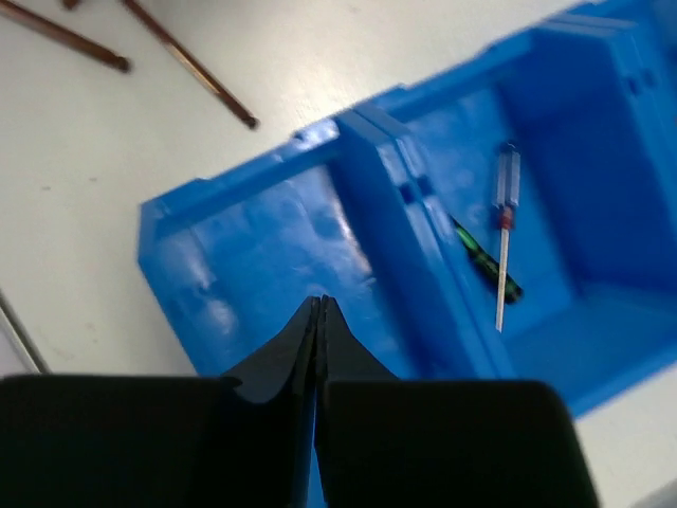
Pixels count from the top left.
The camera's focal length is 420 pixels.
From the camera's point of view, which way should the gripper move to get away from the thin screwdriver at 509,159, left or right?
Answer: left
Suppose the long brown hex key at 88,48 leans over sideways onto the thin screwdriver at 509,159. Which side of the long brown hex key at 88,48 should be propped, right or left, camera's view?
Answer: right
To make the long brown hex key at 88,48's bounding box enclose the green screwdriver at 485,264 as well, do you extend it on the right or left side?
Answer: right
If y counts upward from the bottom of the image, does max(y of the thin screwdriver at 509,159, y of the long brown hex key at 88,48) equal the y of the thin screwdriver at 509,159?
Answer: no
